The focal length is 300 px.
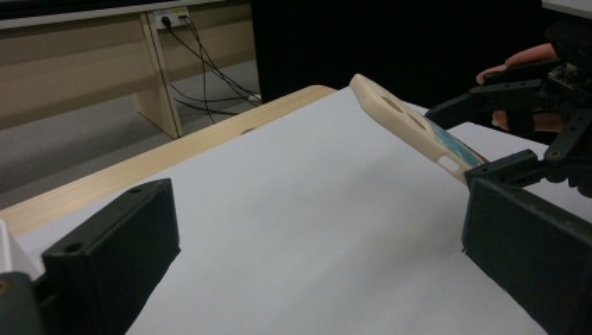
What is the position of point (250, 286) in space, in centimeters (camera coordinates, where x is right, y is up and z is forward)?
(-3.9, -10.5, 26.5)

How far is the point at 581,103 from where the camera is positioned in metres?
0.19

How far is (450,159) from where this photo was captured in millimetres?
194

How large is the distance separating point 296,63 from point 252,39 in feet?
1.79

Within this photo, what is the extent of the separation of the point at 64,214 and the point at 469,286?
17.44 inches

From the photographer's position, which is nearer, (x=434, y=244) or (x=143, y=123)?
(x=434, y=244)

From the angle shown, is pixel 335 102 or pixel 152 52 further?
pixel 152 52

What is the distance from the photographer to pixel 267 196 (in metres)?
0.36

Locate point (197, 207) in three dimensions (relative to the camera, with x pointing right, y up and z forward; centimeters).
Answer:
(-11.2, -4.5, 34.8)

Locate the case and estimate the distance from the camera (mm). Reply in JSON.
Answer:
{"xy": [411, 126], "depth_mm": 186}

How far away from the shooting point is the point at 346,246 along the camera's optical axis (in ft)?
0.99

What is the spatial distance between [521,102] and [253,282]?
0.27 m

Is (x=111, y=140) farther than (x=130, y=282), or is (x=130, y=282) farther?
(x=111, y=140)

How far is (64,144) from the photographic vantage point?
1.80 m

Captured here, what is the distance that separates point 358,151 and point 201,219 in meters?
0.23

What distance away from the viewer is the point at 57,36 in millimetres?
1241

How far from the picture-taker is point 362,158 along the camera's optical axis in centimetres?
42.2

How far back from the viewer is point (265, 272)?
27.7 cm
